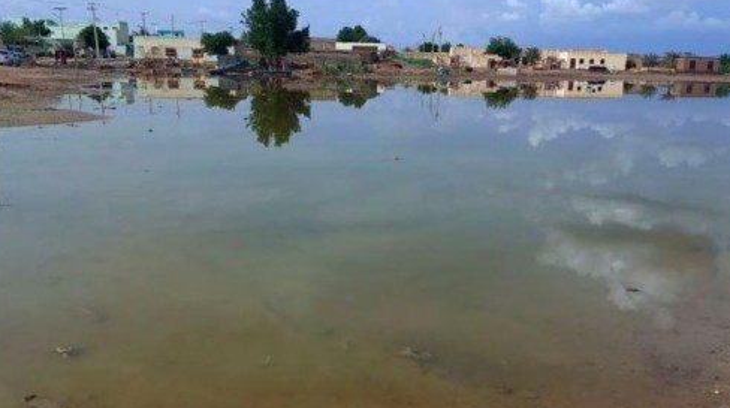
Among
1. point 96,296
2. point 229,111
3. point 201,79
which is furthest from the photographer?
point 201,79

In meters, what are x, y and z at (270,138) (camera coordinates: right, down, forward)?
(-3.28, -2.27, 22.24)

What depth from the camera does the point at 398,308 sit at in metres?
7.87

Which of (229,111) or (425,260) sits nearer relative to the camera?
(425,260)

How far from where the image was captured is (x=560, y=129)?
27366mm

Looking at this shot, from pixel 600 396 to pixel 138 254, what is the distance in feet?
21.9

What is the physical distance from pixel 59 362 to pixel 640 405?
5585 millimetres

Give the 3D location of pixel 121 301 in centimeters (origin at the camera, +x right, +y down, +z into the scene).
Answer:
(-297, 119, 788)

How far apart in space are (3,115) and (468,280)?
22.1 metres

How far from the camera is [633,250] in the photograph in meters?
10.3

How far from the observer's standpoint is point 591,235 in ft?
36.5

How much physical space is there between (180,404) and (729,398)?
16.6 ft

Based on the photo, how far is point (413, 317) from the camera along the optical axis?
763cm

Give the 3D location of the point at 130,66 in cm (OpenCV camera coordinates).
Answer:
(-2500, -1471, 6907)

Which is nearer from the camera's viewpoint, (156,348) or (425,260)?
(156,348)

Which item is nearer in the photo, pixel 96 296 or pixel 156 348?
pixel 156 348

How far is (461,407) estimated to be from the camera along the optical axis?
18.9 ft

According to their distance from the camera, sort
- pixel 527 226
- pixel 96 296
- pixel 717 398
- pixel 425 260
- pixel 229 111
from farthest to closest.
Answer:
pixel 229 111, pixel 527 226, pixel 425 260, pixel 96 296, pixel 717 398

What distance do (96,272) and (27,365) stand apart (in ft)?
8.46

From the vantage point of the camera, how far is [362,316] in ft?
25.0

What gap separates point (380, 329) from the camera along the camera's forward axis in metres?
7.29

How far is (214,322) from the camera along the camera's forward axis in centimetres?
736

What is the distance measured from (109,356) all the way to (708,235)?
10.0 metres
